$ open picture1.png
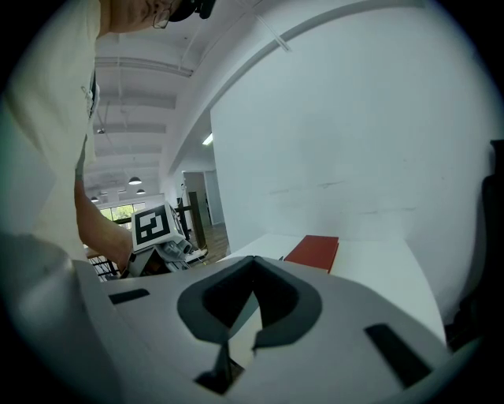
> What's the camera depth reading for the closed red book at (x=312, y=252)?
417 millimetres
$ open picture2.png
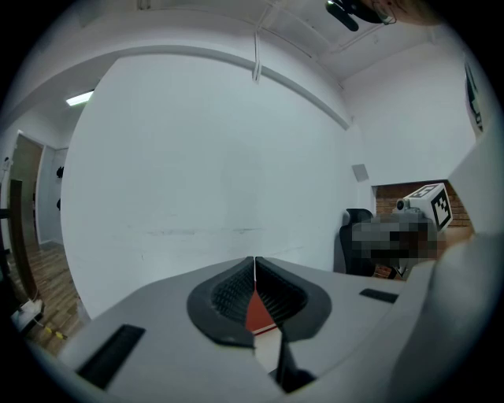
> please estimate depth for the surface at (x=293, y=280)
65 millimetres
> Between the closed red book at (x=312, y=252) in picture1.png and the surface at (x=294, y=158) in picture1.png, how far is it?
472 millimetres
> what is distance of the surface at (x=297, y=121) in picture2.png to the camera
704 millimetres
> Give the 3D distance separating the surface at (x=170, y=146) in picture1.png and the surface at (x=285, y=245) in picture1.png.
3424 millimetres
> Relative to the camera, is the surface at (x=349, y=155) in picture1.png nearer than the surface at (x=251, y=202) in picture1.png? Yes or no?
yes
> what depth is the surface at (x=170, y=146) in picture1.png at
2558 millimetres
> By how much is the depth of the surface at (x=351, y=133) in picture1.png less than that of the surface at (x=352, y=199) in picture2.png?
627 millimetres
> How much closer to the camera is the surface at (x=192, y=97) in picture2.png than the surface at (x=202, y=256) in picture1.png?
1578 millimetres
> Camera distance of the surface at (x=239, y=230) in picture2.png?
528 millimetres
